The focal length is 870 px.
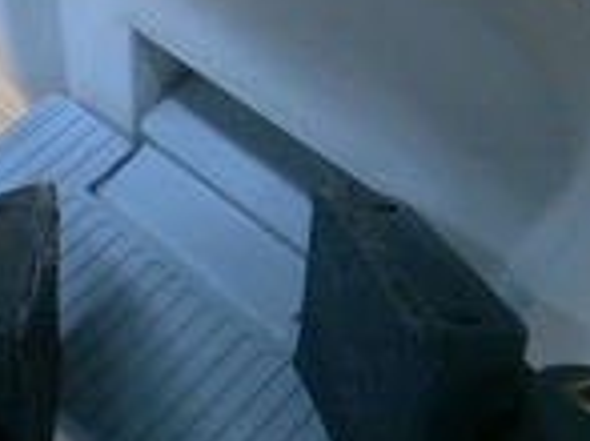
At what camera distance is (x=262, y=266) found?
0.110 m

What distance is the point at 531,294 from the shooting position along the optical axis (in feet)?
0.263

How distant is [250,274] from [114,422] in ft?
0.083

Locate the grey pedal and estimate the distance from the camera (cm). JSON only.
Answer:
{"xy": [146, 354], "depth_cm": 10.1}

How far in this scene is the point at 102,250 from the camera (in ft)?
0.358

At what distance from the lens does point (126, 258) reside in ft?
0.357

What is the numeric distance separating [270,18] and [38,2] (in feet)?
0.125

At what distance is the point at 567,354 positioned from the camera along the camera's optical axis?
8.5 cm

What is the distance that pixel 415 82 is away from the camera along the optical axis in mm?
76

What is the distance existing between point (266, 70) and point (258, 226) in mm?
30

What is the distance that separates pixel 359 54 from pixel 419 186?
1.5 centimetres

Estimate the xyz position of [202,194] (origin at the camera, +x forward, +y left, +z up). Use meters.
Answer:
(0.117, 0.013, 0.003)

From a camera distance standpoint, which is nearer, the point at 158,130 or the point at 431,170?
the point at 431,170

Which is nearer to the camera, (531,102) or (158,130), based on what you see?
(531,102)

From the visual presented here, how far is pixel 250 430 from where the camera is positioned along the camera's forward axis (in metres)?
0.098

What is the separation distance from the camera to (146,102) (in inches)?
4.67

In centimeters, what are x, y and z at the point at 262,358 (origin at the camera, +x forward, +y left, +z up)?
(10.3, 0.4, -1.6)
